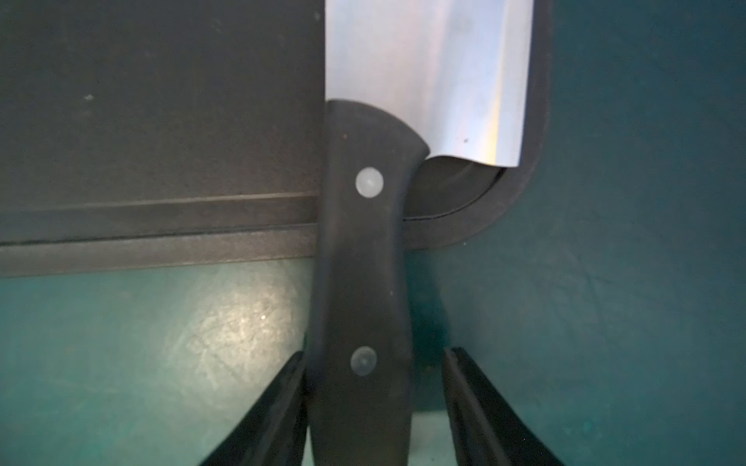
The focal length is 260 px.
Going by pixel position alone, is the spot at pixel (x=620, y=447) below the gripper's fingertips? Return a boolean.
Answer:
True.
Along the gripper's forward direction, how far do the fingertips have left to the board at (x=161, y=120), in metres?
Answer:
The board at (x=161, y=120): 0.027m.
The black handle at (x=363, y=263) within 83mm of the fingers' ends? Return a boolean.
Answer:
true
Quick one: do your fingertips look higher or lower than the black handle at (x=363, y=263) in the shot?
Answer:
The fingertips are lower in the shot.
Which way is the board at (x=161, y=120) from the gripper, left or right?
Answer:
Hmm, left.
